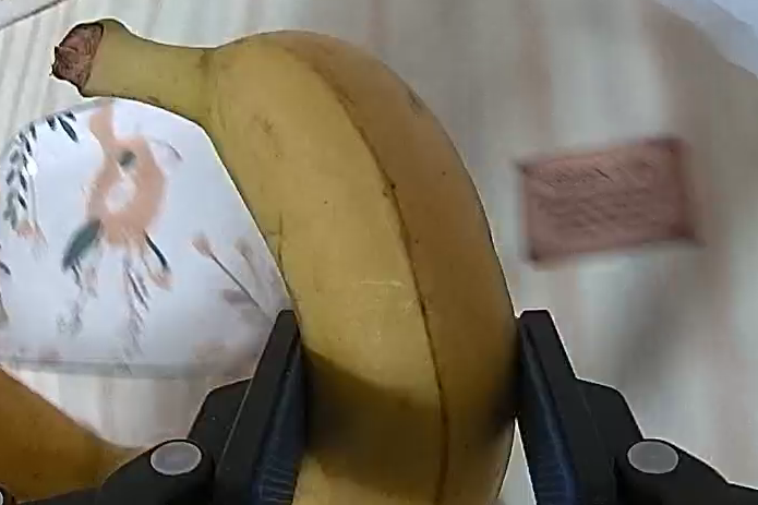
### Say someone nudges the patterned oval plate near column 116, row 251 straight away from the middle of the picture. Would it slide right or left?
Left

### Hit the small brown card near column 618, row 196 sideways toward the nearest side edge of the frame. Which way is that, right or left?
Right

